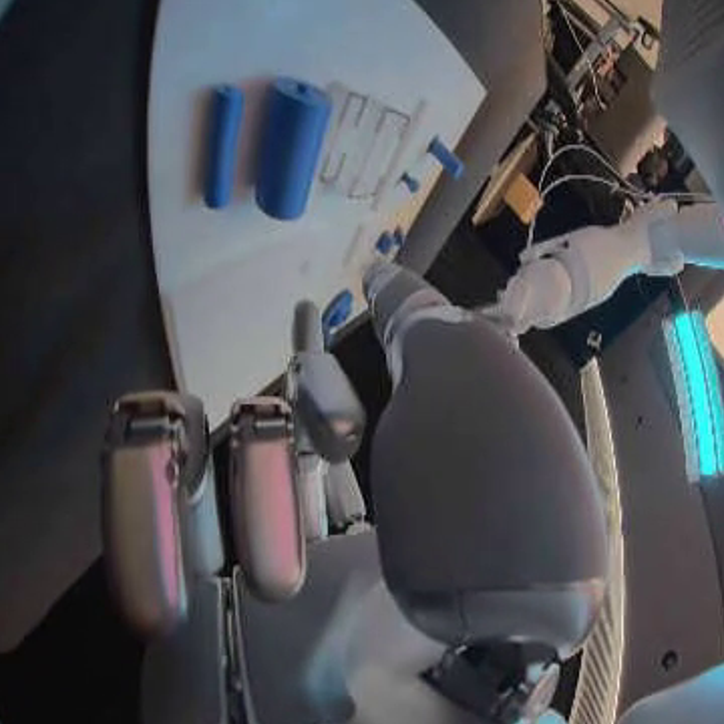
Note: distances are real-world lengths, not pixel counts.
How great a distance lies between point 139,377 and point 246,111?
0.526 feet

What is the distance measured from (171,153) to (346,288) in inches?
11.92

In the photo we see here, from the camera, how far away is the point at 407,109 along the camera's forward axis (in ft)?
0.667

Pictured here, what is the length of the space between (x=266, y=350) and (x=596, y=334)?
11.055 ft

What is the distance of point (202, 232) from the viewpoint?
0.459 feet

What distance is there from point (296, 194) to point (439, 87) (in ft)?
0.628

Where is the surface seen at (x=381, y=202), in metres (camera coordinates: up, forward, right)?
(0.143, 0.284, 0.021)

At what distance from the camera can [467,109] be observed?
27.9cm

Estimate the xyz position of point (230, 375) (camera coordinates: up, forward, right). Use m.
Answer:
(-0.011, 0.276, -0.143)

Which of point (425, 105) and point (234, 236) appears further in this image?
point (425, 105)

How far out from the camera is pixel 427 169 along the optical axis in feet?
1.039

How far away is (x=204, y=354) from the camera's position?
0.215m

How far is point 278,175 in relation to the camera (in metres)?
0.130

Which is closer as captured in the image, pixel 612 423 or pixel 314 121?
pixel 314 121

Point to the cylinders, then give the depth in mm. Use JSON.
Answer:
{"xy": [288, 145], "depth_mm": 119}

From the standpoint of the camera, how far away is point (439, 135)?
27.6 centimetres

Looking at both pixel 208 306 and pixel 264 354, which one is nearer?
pixel 208 306

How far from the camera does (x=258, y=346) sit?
29.0 cm
